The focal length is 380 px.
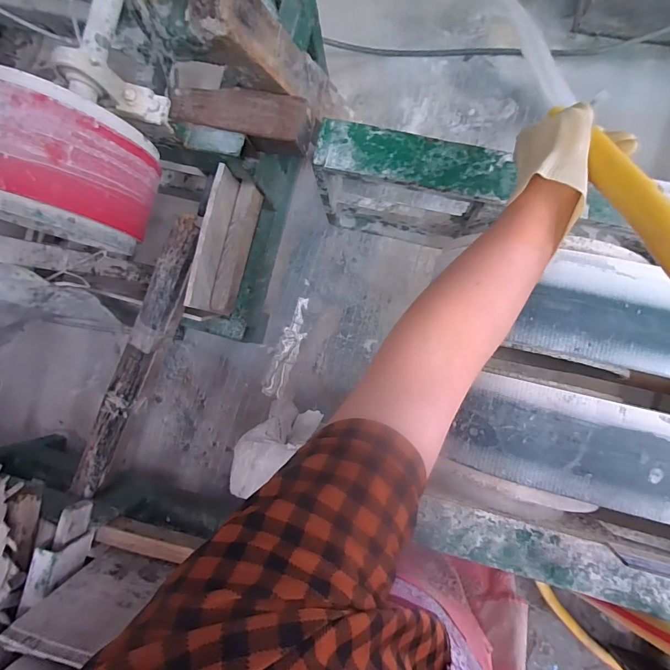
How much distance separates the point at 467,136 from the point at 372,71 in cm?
37.9

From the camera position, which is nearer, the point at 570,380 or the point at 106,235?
the point at 106,235

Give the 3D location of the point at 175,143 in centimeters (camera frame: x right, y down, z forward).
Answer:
(-32.2, -38.6, 77.4)

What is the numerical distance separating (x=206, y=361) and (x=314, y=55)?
96.2cm

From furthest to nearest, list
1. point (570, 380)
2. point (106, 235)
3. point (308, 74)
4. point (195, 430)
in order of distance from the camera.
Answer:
1. point (195, 430)
2. point (570, 380)
3. point (308, 74)
4. point (106, 235)

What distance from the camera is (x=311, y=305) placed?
126.2 centimetres

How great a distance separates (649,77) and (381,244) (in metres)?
0.913

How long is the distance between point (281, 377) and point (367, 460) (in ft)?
3.582

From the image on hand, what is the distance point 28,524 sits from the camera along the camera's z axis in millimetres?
826

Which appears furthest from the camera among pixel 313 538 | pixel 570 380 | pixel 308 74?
pixel 570 380

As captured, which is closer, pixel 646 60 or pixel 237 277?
pixel 237 277

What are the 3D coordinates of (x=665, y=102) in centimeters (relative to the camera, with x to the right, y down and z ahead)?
(96.9, -68.1, 112.2)

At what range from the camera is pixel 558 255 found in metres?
0.436

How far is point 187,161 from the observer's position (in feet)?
2.734

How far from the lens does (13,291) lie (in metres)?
0.811

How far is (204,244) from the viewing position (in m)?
0.812

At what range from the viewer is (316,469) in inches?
7.66

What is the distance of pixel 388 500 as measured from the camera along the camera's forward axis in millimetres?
185

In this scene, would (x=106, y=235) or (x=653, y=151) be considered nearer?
(x=106, y=235)

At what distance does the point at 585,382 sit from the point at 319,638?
1164mm

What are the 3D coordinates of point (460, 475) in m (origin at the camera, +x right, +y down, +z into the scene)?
(0.153, 0.172, 0.468)

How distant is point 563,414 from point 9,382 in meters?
1.713

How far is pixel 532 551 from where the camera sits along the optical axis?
445 millimetres
